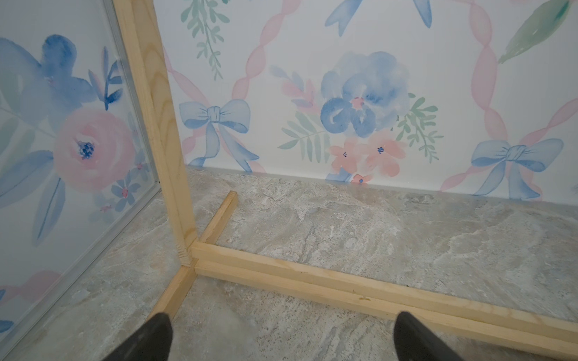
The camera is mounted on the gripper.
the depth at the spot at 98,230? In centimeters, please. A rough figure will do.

Depth: 37 cm.

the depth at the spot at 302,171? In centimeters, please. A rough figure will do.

Depth: 50 cm.

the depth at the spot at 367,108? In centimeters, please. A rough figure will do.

Depth: 43 cm.

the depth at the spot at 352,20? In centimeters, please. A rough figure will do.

Depth: 37 cm.

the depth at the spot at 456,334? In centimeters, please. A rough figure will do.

Depth: 23 cm.

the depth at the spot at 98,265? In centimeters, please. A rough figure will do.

Depth: 28 cm.

